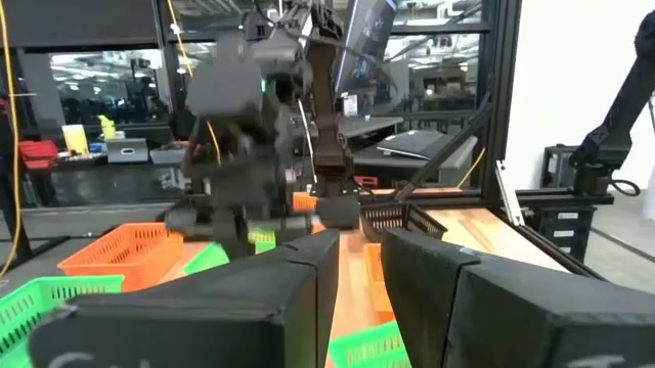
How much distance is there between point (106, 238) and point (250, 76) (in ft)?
1.335

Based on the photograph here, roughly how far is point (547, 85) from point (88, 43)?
347.1cm

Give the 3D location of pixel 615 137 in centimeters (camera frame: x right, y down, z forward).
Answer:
(58.4, -10.0, 67.1)

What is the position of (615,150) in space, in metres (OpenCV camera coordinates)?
(0.600, -0.075, 0.689)

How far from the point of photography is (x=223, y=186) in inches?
11.26

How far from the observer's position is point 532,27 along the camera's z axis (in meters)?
2.195

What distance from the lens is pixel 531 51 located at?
2241mm

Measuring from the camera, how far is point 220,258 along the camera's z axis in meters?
0.516

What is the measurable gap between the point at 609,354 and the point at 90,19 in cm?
340.3

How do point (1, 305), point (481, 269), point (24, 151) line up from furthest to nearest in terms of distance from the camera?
1. point (24, 151)
2. point (1, 305)
3. point (481, 269)

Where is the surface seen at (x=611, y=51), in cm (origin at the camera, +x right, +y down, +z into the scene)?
(188.3, -90.4, 219.5)

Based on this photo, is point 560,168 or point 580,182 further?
point 560,168

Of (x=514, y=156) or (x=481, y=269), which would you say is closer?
(x=481, y=269)

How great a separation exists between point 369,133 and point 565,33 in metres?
1.857

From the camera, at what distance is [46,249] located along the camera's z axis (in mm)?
2283

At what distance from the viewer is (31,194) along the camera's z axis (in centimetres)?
301.4

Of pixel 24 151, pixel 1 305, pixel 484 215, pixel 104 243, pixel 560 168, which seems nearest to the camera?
pixel 1 305

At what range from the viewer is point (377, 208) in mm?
685

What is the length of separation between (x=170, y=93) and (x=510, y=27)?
260.2 centimetres

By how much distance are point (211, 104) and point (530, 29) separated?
102.46 inches

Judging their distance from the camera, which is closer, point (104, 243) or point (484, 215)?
point (104, 243)

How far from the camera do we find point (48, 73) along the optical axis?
2641 millimetres

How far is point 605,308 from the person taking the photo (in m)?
0.042
